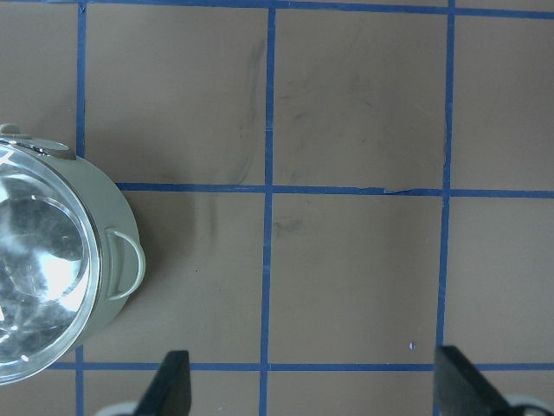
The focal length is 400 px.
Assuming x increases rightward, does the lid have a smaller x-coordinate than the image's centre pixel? yes
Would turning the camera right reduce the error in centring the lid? no
